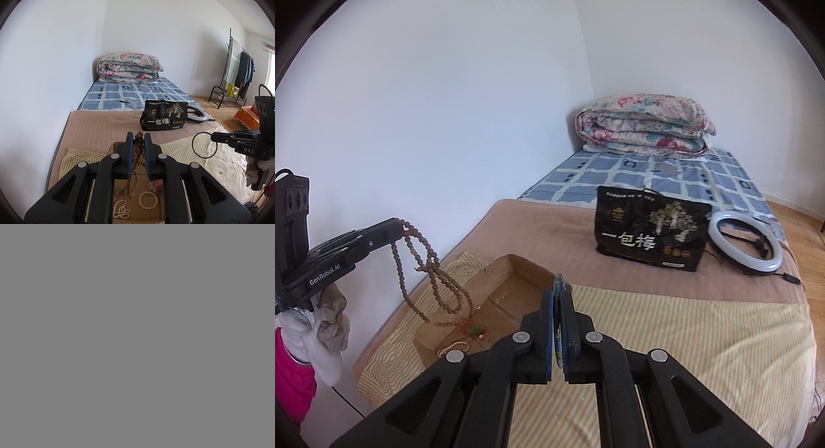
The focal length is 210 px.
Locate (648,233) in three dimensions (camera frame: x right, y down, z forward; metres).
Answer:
(0.191, -0.012, 0.389)

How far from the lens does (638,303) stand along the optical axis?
0.35 metres

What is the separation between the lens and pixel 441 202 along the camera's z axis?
0.52 m

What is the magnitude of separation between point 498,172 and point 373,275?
515 millimetres

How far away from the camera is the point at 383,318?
394mm

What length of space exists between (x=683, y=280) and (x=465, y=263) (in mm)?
507

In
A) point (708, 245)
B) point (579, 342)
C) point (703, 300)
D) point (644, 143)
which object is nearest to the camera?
point (579, 342)

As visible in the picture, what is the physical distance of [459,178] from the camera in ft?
1.83

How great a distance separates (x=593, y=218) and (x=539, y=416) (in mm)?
485

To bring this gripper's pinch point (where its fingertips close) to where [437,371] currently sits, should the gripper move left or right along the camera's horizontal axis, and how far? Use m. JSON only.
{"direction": "left", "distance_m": 0.041}

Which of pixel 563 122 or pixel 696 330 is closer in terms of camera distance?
pixel 696 330

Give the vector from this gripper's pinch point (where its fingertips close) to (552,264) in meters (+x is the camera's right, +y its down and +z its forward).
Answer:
(0.000, 0.017, 0.338)

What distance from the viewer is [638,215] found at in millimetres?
387

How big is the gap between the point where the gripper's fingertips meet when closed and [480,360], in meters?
0.07

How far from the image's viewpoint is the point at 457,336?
0.34 metres

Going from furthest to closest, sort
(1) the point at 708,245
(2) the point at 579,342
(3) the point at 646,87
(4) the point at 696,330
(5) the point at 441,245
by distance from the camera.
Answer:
1. (3) the point at 646,87
2. (5) the point at 441,245
3. (1) the point at 708,245
4. (4) the point at 696,330
5. (2) the point at 579,342

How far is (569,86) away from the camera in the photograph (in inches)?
38.38

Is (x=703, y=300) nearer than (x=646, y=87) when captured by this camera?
Yes

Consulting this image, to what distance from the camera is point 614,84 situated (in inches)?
45.18

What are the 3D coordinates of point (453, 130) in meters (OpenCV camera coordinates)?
(-0.278, -0.306, 0.493)

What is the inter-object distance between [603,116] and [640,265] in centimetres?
85.9

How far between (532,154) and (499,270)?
597 millimetres

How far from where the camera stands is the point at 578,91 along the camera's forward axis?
107.5 cm

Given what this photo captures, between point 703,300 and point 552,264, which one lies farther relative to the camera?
point 552,264

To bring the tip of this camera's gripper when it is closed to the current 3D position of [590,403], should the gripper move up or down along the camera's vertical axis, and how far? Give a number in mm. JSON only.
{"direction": "down", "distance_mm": 194}

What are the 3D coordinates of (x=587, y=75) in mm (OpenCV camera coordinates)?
(255, -1152, 1150)

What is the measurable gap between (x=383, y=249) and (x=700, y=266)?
0.73 metres
